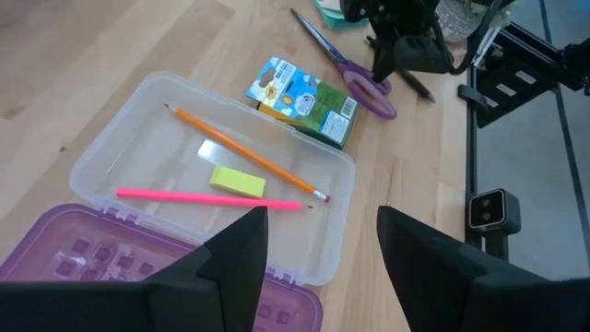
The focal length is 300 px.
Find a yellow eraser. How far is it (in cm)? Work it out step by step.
Pixel: (238, 183)
Endpoints: (212, 174), (263, 190)
Span in pixels = sqrt((263 - 212)^2 + (190 - 174)^2) = 53 px
Physical span ≈ 4.9 cm
Distance = focal length * physical span / span in pixels = 300 * 4.9 / 53 = 27.7 cm
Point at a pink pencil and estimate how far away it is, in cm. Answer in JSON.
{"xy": [125, 193], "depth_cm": 24.6}
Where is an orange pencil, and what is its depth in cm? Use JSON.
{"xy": [179, 112], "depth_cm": 29.2}
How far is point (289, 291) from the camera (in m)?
0.235
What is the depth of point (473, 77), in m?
0.513
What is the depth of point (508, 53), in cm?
60.1
